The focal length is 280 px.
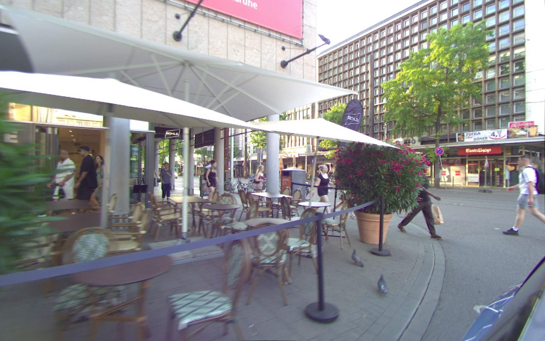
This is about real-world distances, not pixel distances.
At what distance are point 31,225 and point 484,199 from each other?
1850 centimetres

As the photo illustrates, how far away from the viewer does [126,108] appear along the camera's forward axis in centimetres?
602

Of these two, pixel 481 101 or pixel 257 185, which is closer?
pixel 257 185

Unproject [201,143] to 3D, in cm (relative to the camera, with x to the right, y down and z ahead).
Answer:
(-352, -119, 1474)

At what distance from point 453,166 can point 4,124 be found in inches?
1229

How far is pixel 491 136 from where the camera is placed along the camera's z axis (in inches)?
874

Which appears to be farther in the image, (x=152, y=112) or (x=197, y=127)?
(x=197, y=127)

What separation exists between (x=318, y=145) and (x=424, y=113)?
23038 mm

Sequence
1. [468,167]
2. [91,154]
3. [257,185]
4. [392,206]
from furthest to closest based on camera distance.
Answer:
[468,167] → [257,185] → [91,154] → [392,206]

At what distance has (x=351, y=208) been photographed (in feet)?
18.5

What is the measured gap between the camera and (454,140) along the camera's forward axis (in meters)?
24.4

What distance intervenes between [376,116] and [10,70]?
34531mm

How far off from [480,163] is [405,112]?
9.82 m

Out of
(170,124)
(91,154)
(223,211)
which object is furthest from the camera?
(170,124)

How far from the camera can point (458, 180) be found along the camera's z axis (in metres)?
26.1

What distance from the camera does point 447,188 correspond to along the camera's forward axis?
70.7 feet

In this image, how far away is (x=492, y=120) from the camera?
78.5 ft

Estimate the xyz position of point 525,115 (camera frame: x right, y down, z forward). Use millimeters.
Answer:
(20131, -3884, 22121)

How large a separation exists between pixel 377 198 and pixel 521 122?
23936 millimetres

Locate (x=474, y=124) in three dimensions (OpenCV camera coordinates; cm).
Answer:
(1777, -353, 2439)

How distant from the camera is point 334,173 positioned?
584 centimetres

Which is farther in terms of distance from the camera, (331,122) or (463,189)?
(463,189)

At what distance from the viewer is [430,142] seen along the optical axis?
84.7ft
